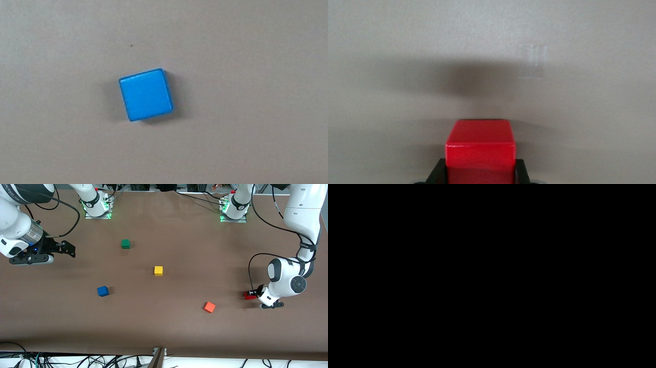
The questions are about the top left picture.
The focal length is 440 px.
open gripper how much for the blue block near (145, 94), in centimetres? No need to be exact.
Best guess: 5 centimetres.
